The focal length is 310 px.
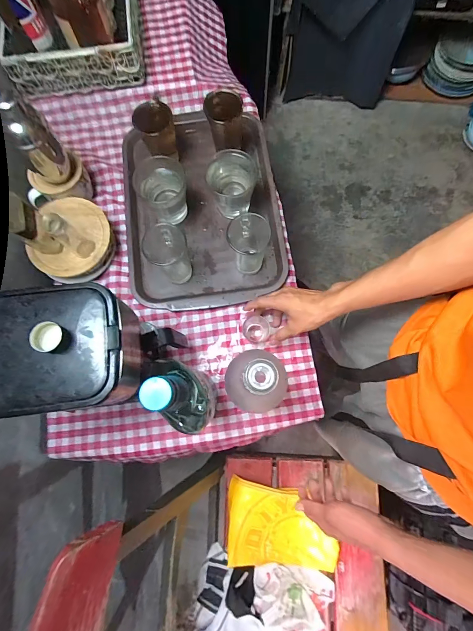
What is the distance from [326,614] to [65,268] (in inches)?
35.45

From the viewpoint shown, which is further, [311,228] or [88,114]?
[311,228]

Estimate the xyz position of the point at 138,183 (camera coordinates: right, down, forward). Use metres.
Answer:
(-0.176, -0.238, 0.554)

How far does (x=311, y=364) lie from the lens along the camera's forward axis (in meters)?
0.56

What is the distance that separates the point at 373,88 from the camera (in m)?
1.43

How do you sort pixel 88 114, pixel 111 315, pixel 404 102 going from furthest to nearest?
1. pixel 404 102
2. pixel 88 114
3. pixel 111 315

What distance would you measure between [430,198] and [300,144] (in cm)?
62.7

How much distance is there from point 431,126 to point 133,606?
6.790ft

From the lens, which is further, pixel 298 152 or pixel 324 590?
pixel 298 152

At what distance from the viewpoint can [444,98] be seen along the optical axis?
1400 mm

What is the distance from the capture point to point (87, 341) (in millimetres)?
325

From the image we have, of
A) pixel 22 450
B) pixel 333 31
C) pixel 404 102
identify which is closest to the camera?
pixel 22 450

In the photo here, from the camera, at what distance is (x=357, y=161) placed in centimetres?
140.2

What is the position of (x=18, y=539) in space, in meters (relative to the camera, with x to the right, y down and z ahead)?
(-0.333, 0.343, 0.472)

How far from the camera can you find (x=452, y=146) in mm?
1387

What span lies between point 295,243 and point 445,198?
68.2 centimetres

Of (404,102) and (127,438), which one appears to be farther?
(404,102)

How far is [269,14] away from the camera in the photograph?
112.1 centimetres

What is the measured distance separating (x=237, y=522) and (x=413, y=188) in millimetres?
1444

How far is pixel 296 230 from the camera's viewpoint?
52.95 inches

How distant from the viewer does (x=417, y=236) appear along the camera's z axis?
51.77 inches

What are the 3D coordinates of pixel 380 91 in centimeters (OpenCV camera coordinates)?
(67.3, -104.7, 143.9)

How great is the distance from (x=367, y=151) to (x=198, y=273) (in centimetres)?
124.8
